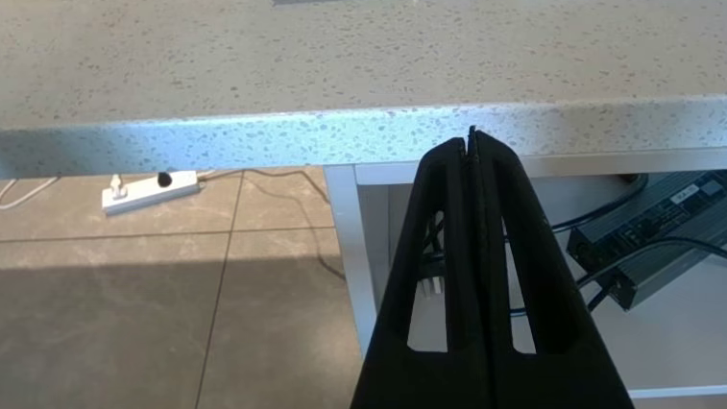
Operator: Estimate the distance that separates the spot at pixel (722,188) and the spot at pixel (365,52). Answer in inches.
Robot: roughly 20.6 in
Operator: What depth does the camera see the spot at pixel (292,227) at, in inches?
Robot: roughly 51.0 in
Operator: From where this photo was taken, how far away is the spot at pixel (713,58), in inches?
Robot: roughly 13.0 in
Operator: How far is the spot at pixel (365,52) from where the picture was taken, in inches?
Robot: roughly 14.0 in
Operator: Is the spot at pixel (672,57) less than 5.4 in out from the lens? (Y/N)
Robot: N
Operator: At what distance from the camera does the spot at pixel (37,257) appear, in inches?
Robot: roughly 52.7 in
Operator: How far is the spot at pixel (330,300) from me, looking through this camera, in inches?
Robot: roughly 46.5 in
